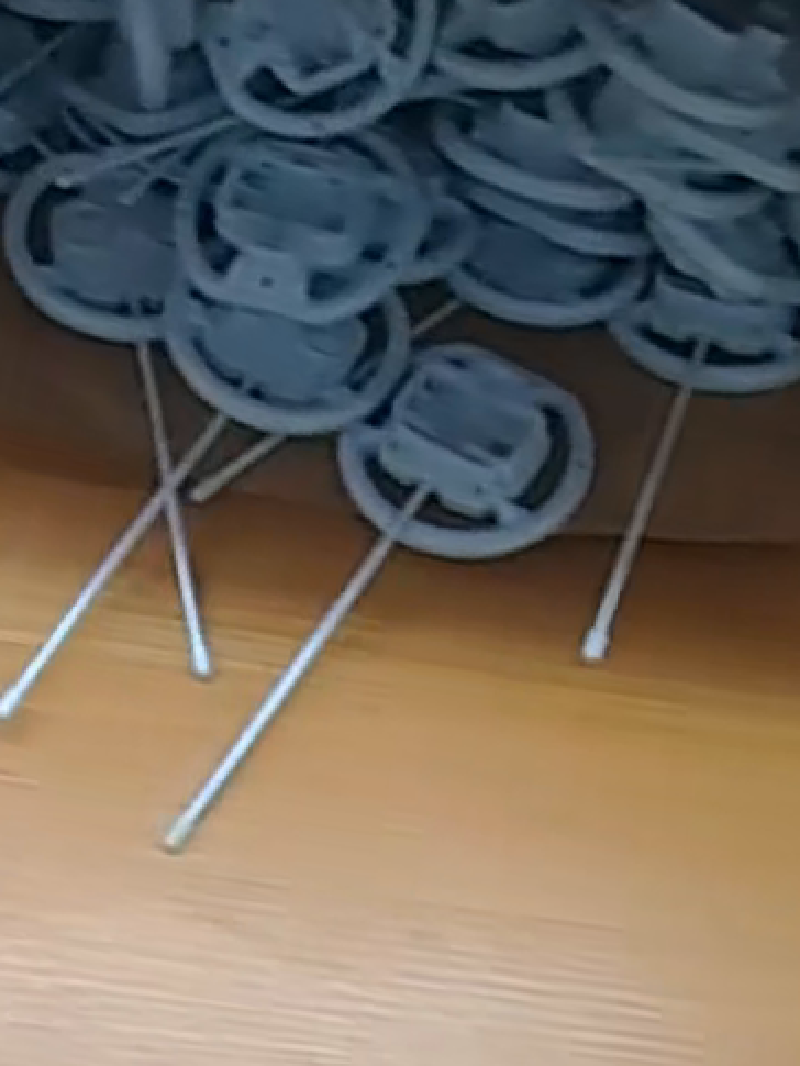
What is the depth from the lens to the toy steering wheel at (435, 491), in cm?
59.5
